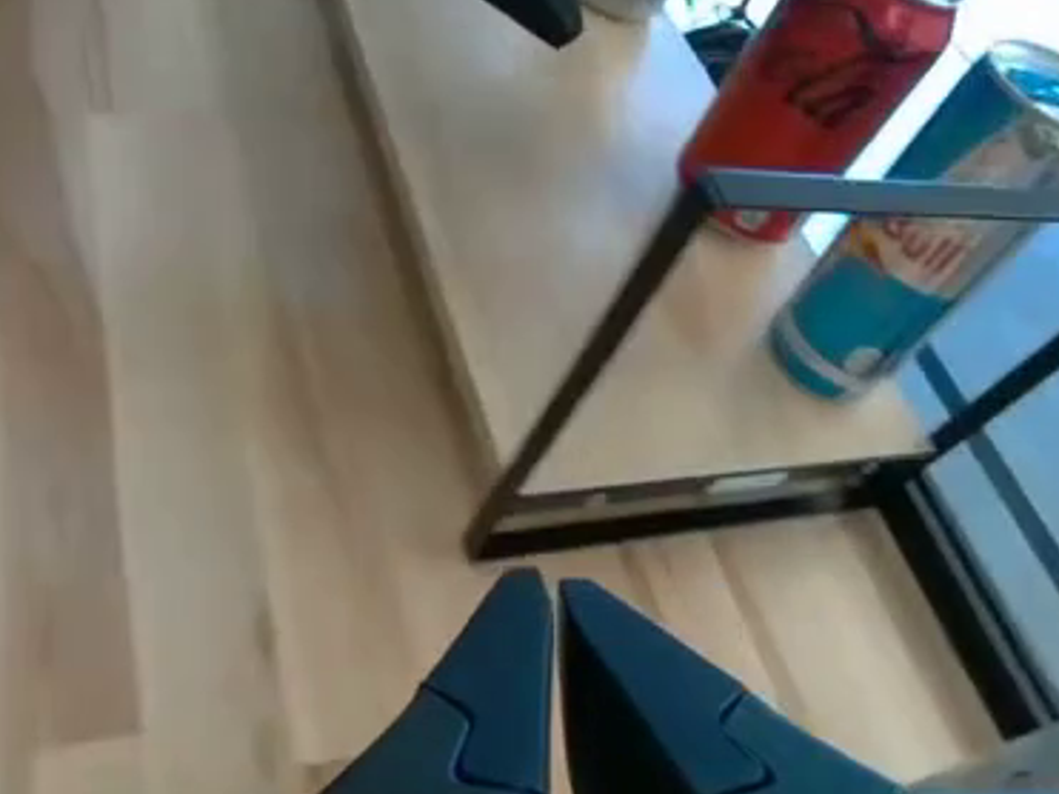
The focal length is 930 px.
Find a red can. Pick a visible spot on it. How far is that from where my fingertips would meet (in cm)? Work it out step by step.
Where the fingertips would meet: pixel (575, 611), depth: about 10.9 cm
Red can: pixel (846, 49), depth: about 33.9 cm
Forward = object depth - fingertip depth = 33.9 - 10.9 = 23.0 cm
Right of the fingertips: about 12.2 cm
Down from the fingertips: about -16.7 cm
Distance = sqrt(forward^2 + right^2 + down^2) = sqrt(23.0^2 + 12.2^2 + (-16.7)^2) = 30.9 cm
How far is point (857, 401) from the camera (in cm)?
38.4
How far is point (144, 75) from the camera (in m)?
0.429
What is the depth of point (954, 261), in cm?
31.7
